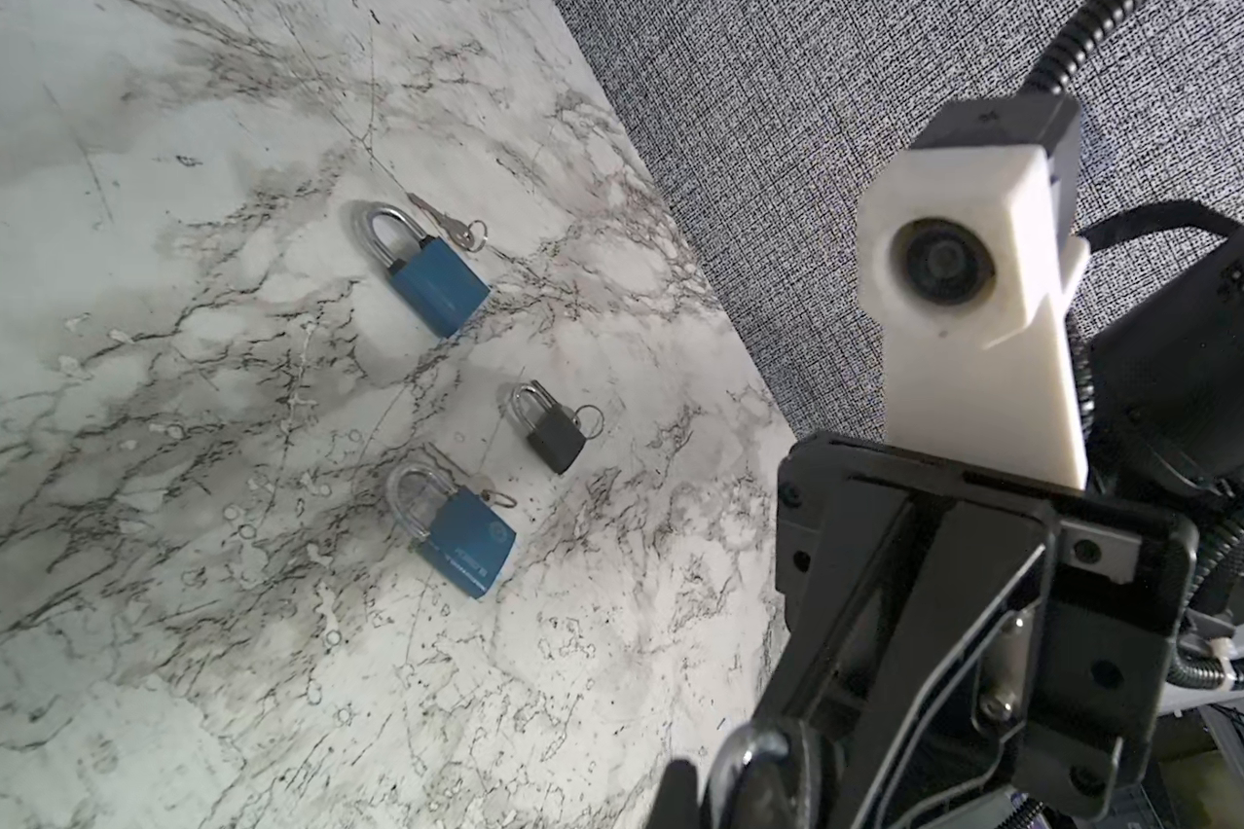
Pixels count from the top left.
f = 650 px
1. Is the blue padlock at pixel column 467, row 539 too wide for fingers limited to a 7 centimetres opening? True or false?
false
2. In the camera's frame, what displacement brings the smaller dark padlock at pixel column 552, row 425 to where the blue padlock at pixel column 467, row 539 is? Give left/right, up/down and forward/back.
left 1.7 centimetres / down 4.8 centimetres / back 8.7 centimetres
